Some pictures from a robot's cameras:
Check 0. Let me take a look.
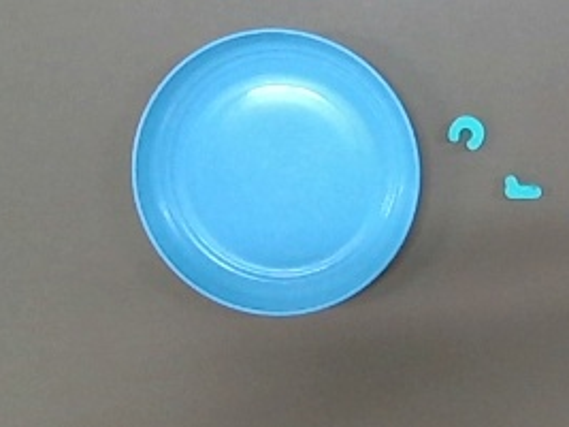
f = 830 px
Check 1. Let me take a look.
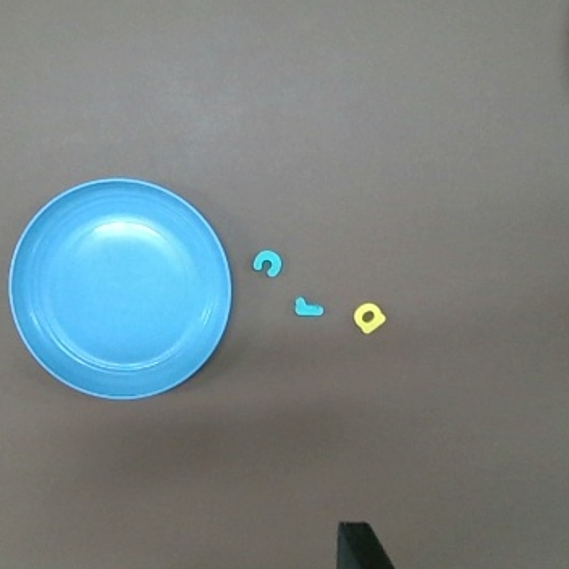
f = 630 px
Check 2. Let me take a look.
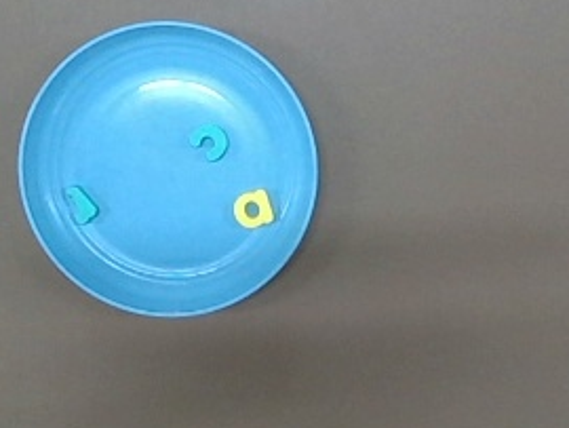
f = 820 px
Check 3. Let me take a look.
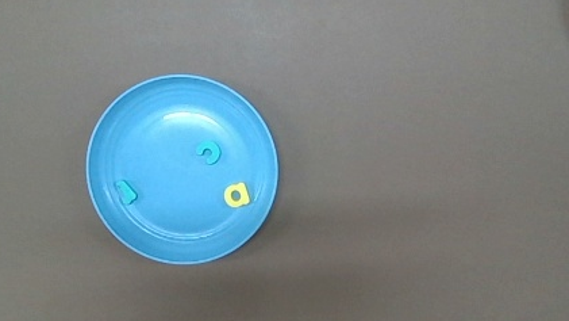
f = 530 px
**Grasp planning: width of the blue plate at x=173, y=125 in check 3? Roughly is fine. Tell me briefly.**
Probably around 20 cm.

